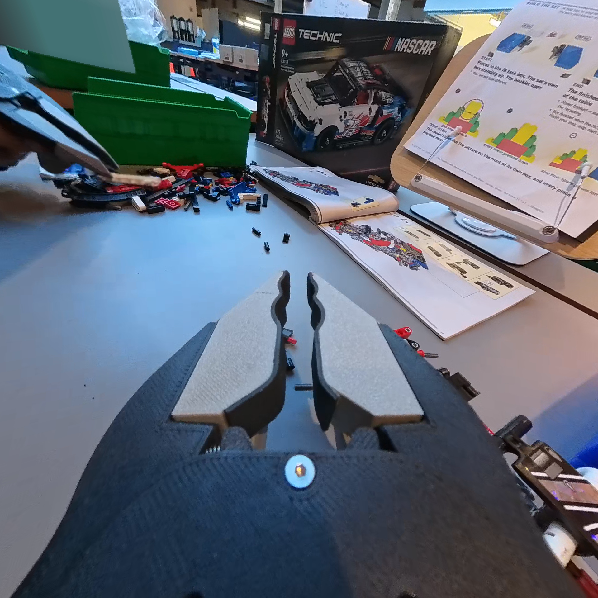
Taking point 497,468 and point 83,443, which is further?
point 83,443

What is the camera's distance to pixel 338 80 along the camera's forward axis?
541 mm

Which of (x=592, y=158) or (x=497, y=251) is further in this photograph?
(x=497, y=251)

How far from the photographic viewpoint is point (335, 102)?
1.851 ft

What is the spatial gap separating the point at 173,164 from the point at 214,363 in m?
0.554

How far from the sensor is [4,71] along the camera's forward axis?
298 mm

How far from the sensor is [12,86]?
296 millimetres

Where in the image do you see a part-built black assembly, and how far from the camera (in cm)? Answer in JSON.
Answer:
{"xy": [550, 478], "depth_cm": 10.5}

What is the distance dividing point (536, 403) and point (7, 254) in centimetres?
51.5

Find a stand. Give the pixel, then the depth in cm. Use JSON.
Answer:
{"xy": [486, 209], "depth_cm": 35.8}

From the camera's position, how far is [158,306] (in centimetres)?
23.3

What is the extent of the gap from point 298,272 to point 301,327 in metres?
0.086

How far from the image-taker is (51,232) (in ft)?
0.947

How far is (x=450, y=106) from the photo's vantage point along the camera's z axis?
407mm

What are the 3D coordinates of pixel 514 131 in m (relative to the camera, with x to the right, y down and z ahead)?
(0.308, -0.239, 0.358)

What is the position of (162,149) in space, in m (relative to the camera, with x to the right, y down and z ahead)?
(-0.256, -0.281, 0.471)

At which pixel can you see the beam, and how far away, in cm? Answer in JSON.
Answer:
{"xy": [135, 179], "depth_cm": 37.3}

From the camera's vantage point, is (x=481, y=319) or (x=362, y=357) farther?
(x=481, y=319)

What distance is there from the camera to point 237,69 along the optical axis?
2.836 metres

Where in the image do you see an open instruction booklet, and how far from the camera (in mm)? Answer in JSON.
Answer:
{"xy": [404, 258], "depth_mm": 358}

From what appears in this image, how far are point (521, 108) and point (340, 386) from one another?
0.509 m
